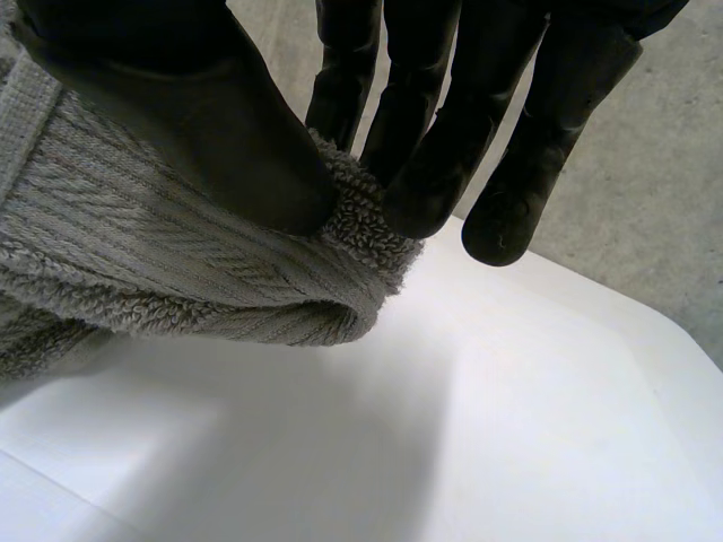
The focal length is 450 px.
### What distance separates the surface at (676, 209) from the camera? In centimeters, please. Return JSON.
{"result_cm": 54.2}

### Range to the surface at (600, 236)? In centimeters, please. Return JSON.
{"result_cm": 57.6}

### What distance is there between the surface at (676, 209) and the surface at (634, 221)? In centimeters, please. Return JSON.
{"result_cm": 4.7}

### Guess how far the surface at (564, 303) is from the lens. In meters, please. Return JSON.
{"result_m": 0.457}

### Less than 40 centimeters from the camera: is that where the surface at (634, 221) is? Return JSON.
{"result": false}

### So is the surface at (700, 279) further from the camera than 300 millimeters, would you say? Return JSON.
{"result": true}

